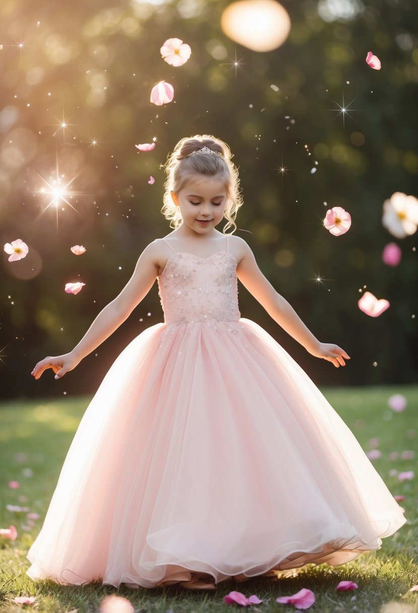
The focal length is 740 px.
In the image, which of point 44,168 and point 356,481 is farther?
point 44,168

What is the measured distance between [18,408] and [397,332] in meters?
7.15

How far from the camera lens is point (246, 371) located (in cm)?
304

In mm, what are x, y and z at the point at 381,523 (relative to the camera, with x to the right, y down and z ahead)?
(721, 904, 3074)

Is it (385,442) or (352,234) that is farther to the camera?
(352,234)

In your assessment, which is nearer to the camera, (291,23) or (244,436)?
(244,436)

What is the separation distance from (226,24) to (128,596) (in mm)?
11149

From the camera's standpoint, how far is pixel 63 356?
10.5ft

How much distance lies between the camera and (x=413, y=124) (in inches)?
550

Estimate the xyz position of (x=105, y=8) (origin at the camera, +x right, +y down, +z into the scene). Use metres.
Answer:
(-1.68, -4.82, 11.93)

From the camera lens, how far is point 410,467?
5.82m

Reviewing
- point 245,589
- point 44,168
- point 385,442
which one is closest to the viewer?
point 245,589

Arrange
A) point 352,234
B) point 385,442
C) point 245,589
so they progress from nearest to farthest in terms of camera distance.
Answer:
point 245,589 → point 385,442 → point 352,234

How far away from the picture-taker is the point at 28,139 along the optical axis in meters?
10.7

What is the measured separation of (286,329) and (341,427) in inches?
22.8

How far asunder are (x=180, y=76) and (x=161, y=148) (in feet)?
6.95

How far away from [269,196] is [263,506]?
32.1ft

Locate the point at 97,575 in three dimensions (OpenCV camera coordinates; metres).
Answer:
(-0.45, 1.07, 2.93)

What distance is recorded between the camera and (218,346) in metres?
3.11

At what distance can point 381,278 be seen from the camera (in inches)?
542

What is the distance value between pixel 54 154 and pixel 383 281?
6518mm

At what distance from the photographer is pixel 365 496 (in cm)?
318

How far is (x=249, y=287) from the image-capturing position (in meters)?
3.52
